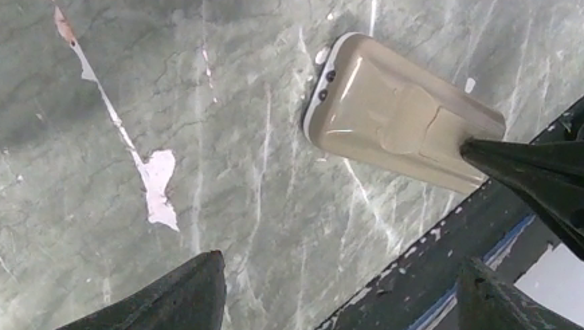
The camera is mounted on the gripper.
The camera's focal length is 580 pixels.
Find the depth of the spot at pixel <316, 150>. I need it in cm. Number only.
25.5
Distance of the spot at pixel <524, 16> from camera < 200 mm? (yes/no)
no
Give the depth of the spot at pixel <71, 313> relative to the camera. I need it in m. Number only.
0.211
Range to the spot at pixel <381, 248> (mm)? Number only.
308
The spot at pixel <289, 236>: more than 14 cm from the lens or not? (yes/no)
yes
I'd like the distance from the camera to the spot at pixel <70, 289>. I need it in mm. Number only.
207
